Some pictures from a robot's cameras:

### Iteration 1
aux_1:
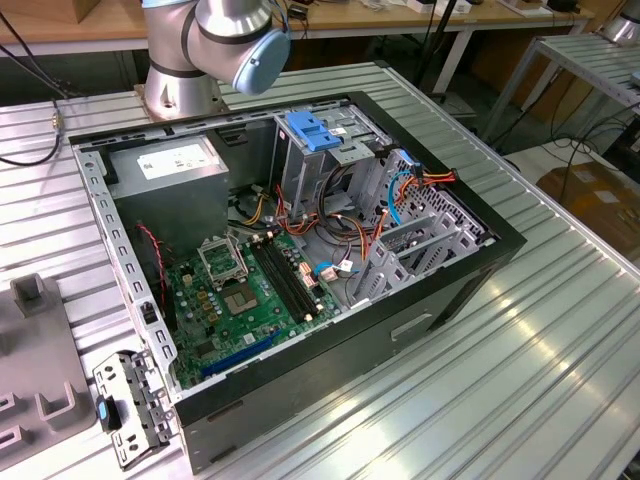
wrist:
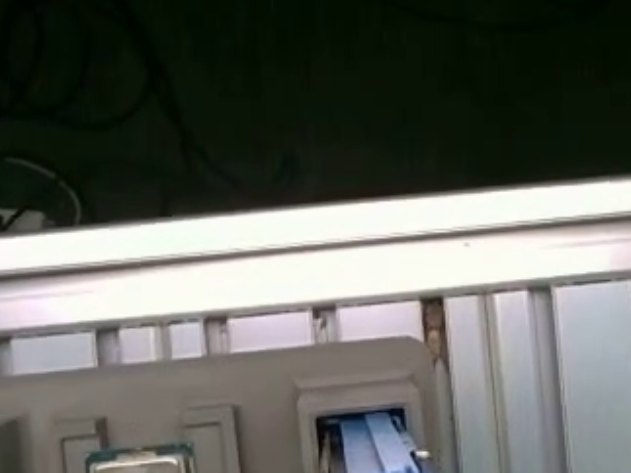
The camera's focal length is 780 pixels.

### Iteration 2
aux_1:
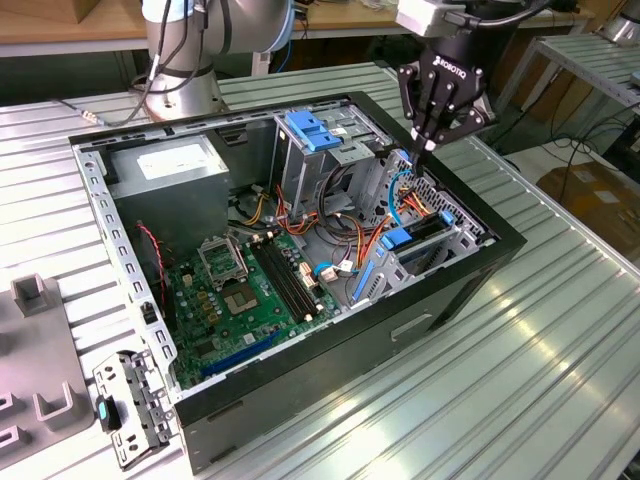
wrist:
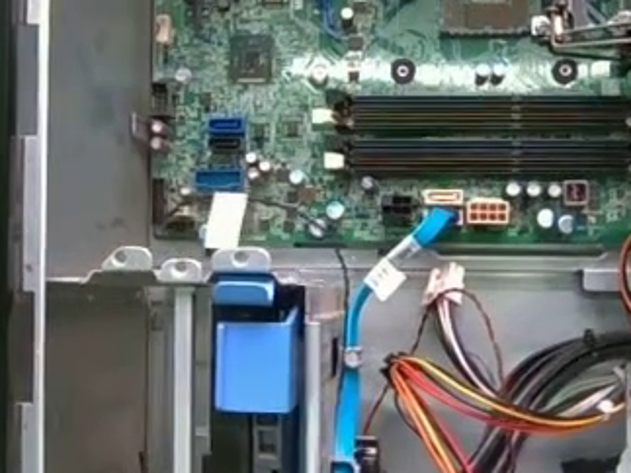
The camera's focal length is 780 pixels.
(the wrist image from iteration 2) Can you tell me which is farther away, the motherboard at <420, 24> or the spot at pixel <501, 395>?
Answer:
The motherboard at <420, 24>
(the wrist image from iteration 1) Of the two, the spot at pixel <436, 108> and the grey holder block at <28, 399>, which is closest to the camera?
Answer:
The grey holder block at <28, 399>
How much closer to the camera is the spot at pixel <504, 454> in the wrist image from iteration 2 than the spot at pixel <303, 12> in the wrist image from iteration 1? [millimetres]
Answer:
839 millimetres
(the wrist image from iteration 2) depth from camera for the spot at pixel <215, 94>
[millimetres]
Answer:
Approx. 384 millimetres
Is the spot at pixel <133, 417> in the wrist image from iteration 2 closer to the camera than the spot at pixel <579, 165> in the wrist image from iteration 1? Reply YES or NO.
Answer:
YES
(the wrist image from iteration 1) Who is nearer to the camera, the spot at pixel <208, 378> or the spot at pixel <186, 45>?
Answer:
The spot at pixel <208, 378>
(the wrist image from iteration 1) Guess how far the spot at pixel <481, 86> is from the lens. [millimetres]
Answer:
Approx. 1133 millimetres
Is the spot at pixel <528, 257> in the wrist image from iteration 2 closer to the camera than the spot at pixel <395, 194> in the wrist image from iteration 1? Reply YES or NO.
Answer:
YES
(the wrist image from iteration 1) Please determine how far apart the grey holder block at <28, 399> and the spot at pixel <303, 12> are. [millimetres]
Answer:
Approx. 957 millimetres
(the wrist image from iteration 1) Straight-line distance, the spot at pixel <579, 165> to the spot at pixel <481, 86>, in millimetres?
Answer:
Approx. 183 millimetres
